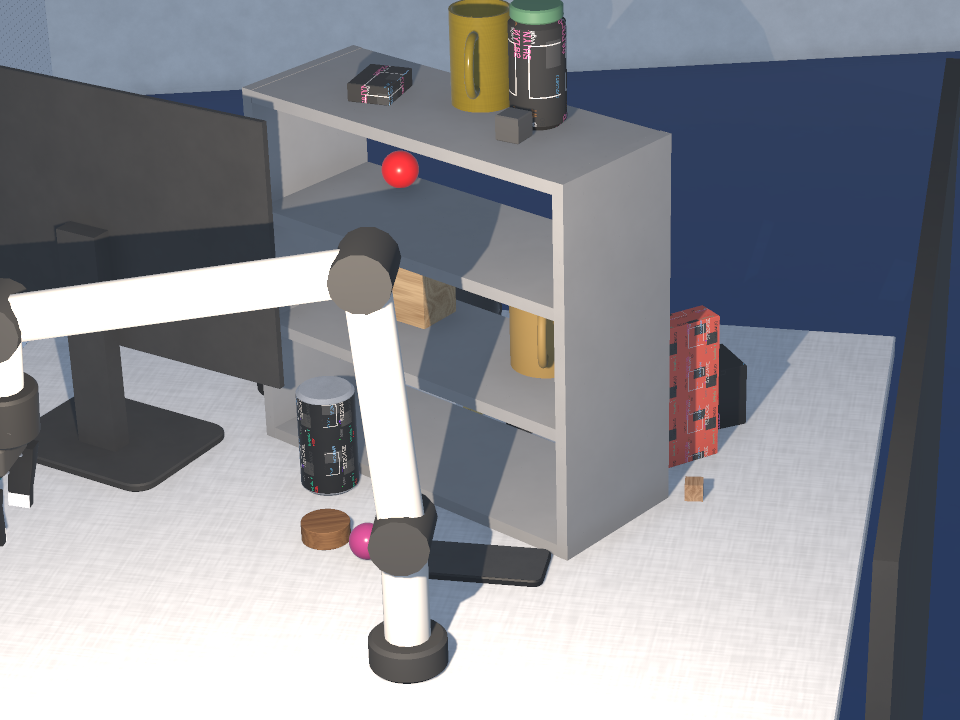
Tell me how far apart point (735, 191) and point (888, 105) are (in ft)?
2.103

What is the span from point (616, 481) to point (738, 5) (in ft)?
11.713

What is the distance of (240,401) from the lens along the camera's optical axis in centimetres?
305.4

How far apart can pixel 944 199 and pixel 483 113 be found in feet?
1.618

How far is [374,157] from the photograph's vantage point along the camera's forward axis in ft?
18.669

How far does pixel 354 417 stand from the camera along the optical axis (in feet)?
9.243

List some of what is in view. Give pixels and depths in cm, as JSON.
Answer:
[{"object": "can", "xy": [327, 435], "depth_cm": 280.0}, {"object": "cylinder", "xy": [325, 529], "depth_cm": 272.9}]

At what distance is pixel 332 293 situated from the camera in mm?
2316

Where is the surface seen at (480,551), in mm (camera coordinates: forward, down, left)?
(2705, 205, -1)

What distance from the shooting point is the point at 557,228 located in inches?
99.72

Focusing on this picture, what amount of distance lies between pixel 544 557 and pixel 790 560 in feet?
0.859

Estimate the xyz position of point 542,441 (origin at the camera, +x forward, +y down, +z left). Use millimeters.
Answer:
(2912, 94, -72)

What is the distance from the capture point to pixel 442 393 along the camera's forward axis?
2.739 meters

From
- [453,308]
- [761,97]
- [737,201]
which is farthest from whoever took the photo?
[761,97]

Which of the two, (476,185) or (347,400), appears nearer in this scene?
(347,400)

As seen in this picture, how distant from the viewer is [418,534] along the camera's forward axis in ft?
7.943

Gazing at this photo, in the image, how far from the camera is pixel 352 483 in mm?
2842

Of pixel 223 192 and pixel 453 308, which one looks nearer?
pixel 223 192
